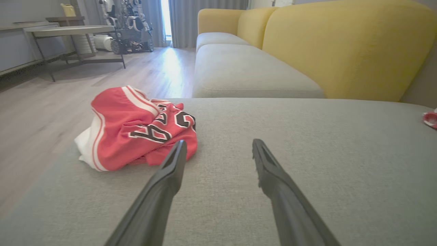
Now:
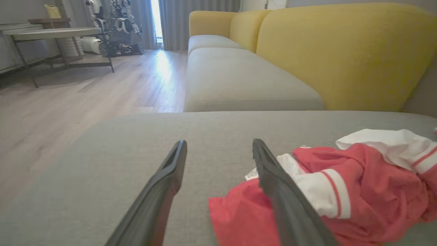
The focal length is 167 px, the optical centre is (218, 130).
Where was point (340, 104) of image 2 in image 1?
[339, 95]
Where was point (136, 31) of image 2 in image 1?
[147, 29]
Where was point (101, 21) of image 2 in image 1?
[113, 19]
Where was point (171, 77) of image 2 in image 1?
[179, 73]
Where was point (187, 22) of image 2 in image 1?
[196, 20]
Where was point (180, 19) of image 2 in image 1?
[189, 18]
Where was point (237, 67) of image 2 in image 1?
[242, 61]
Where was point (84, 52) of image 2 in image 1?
[96, 49]
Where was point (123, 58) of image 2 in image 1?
[134, 55]
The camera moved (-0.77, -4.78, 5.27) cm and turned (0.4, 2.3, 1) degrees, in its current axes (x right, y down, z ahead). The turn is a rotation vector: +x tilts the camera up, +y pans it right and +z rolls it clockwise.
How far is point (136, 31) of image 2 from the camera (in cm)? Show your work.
Match in image 1: (147, 29)
Lens distortion: small
Corrected for the turn = (147, 29) rotated by (-0.4, -2.3, -1) degrees = (137, 30)
Disparity in x = 137 - 136 = 1 px, too small to triangulate
Depth: about 279.1 cm
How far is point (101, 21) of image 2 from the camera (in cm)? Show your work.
Match in image 1: (113, 19)
Lens distortion: too large to triangulate
Depth: about 275.6 cm
